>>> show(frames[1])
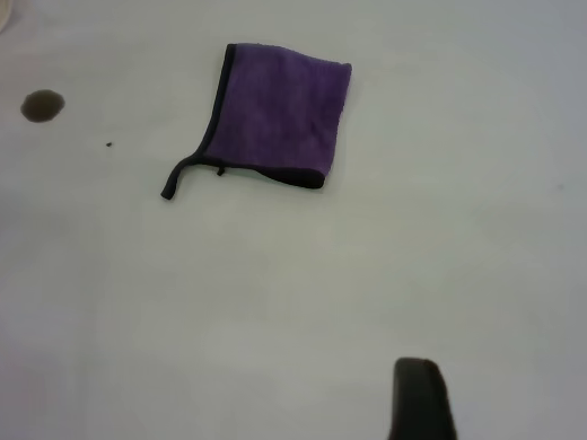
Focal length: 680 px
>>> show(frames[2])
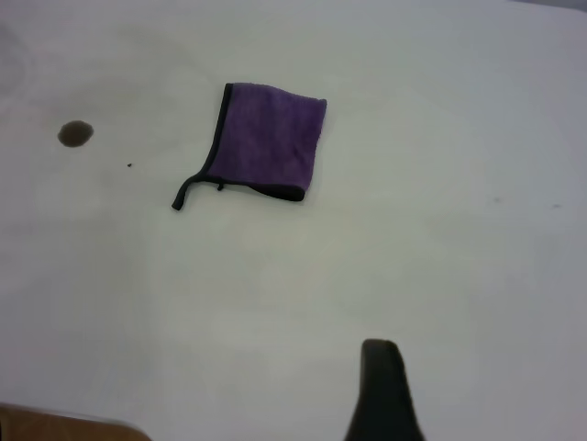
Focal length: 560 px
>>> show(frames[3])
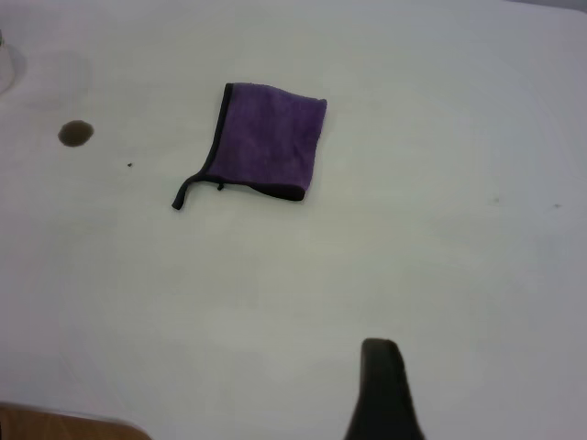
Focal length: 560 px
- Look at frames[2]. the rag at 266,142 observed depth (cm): 57.2
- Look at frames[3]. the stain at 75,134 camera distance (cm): 58.7
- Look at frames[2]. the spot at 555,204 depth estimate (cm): 55.9
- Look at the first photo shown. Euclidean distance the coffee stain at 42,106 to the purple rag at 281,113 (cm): 20.4
